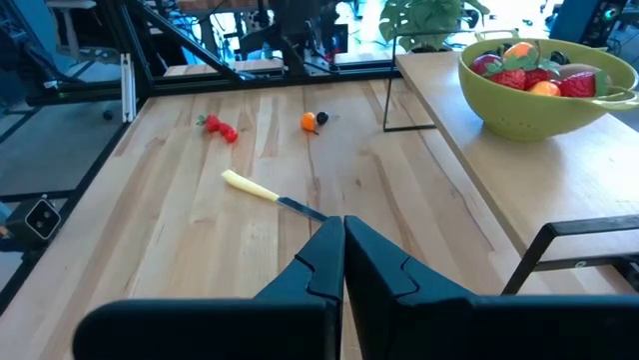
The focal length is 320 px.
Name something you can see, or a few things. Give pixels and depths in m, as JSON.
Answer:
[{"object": "orange fruit", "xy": [311, 120], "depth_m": 0.623}]

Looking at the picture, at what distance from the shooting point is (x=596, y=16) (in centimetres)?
170.6

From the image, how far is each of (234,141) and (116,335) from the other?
23.83 inches

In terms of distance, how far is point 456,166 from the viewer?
0.536 meters

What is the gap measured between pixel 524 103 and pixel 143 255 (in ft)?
1.529

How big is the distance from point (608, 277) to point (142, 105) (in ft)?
2.874

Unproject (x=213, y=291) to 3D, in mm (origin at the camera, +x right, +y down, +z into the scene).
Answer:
(-123, 133, 382)

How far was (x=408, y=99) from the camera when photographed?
0.713 meters

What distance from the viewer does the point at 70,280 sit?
400 mm

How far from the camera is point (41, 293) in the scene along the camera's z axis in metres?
0.387

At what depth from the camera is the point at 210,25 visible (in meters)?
1.601

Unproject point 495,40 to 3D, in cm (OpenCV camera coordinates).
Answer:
(20.2, -15.7, 36.4)

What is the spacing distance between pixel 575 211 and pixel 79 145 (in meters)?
0.813

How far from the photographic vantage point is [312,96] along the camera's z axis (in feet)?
2.441

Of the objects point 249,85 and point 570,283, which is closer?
point 570,283

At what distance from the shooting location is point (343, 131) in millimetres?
627

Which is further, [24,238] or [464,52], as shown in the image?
[24,238]

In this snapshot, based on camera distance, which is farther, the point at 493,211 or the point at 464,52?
the point at 464,52
